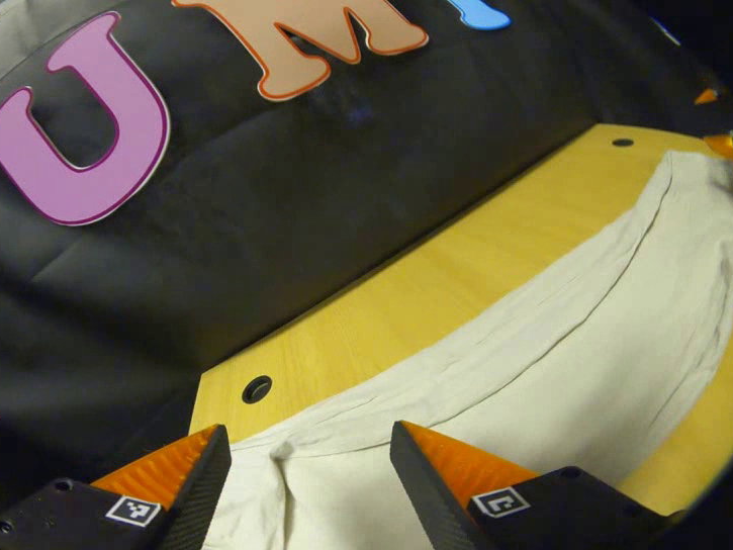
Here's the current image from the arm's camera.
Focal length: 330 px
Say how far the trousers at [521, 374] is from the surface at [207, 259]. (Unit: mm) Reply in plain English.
Best guess: 403 millimetres.
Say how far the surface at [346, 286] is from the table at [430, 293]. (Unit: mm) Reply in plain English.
Best guess: 161 millimetres.
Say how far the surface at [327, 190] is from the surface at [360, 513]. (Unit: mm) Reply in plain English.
Best guess: 423 millimetres.
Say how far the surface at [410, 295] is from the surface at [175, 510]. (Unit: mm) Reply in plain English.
Best guess: 387 millimetres.
